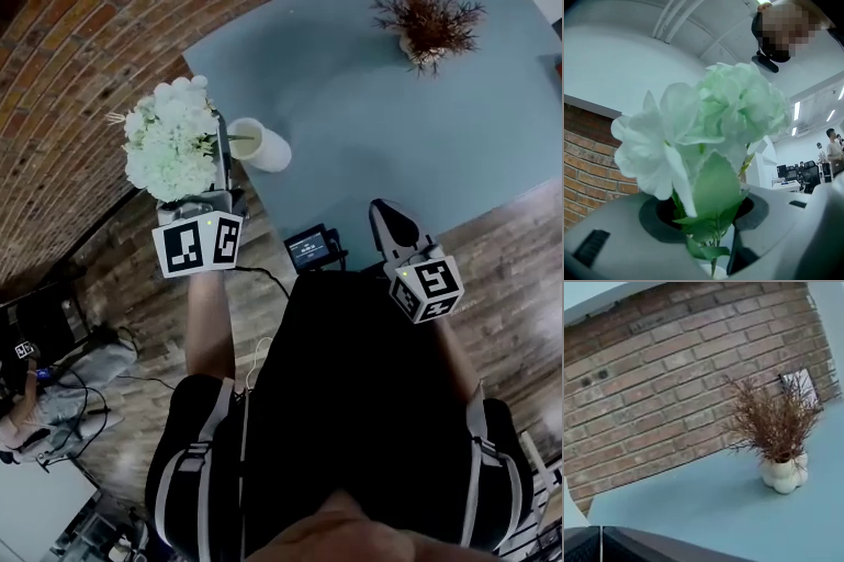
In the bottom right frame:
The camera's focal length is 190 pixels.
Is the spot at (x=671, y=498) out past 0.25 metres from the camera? yes
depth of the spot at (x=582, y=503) about 0.648 metres
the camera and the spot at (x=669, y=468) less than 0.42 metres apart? no
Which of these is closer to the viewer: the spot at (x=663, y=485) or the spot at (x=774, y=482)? the spot at (x=774, y=482)
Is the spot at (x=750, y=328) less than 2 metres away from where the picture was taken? yes
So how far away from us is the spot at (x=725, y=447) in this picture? about 0.836 metres
